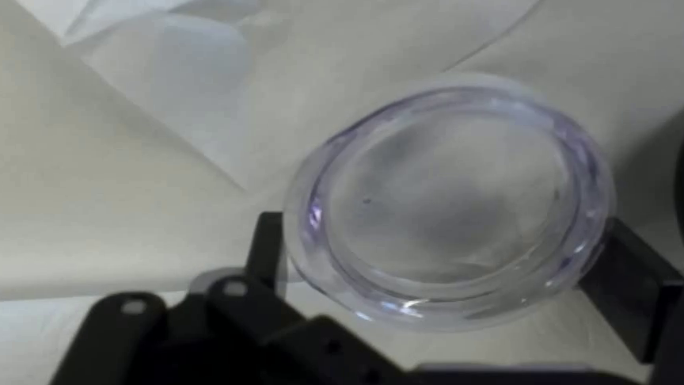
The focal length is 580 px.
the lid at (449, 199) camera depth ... 18.9 cm.
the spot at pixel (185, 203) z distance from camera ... 18.1 cm.
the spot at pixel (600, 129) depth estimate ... 18.4 cm.
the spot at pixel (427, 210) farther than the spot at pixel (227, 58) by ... 3.8 cm.
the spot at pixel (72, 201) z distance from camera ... 17.6 cm.
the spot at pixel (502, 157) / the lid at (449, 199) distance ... 2.1 cm.
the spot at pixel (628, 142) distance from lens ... 18.7 cm.
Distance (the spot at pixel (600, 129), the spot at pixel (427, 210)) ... 5.9 cm.
